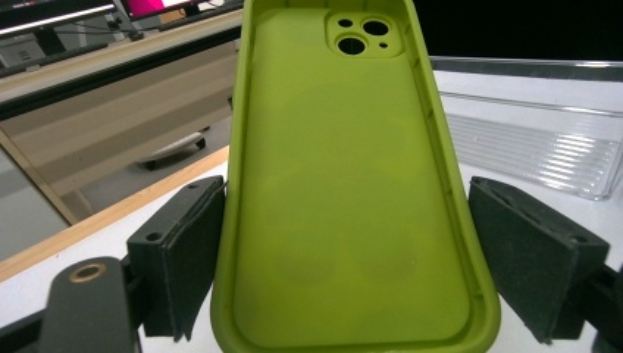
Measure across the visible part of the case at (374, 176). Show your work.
True span: about 6.8 cm
Opposite edges: (228, 176), (460, 176)
Span in pixels = 460 - 228 = 232 px
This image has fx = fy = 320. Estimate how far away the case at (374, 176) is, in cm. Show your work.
Depth = focal length * true span / span in pixels = 320 * 6.8 / 232 = 9.4 cm
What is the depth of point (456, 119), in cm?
39.3
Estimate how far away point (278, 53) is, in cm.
12.9
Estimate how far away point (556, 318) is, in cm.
6.4
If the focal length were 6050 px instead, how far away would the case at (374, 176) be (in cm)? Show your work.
Depth = focal length * true span / span in pixels = 6050 * 6.8 / 232 = 177.3 cm
